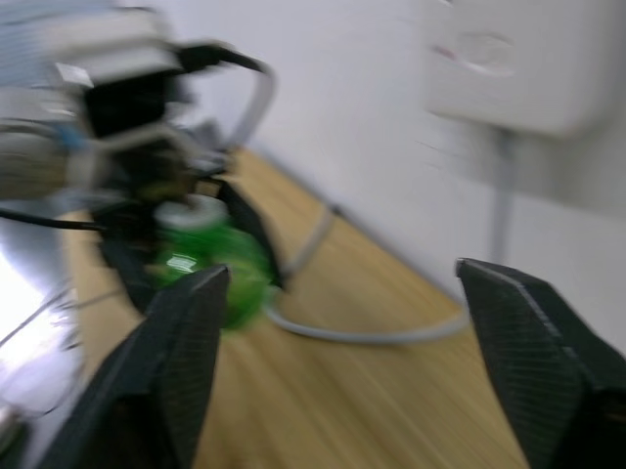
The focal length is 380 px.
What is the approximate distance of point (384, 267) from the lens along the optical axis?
423mm

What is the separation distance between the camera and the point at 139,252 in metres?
0.18

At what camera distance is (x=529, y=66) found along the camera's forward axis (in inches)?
6.64

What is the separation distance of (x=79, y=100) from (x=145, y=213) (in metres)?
0.06

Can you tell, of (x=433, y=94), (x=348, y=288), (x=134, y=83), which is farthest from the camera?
(x=348, y=288)

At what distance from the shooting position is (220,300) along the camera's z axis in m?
0.10

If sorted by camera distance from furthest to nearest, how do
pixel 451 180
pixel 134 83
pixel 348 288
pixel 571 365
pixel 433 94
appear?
1. pixel 348 288
2. pixel 451 180
3. pixel 433 94
4. pixel 134 83
5. pixel 571 365

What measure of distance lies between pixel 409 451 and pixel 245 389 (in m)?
0.14

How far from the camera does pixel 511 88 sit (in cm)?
17.8

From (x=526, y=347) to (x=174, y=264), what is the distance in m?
0.14

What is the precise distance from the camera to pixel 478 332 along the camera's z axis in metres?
0.09

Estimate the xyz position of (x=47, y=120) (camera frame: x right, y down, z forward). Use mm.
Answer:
(-161, -70, 226)

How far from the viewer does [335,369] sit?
1.103 ft

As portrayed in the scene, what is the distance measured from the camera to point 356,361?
339 millimetres

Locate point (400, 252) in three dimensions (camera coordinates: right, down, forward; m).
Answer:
(0.094, 0.018, 0.414)

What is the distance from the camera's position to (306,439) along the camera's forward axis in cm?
29.6

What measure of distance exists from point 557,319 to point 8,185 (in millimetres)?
282

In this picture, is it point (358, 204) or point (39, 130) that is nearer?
point (39, 130)

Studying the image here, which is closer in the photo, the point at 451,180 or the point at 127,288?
the point at 127,288

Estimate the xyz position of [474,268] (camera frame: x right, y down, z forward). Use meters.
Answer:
(0.041, 0.008, 0.096)

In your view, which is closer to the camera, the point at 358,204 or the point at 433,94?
the point at 433,94

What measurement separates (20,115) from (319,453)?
11.87 inches
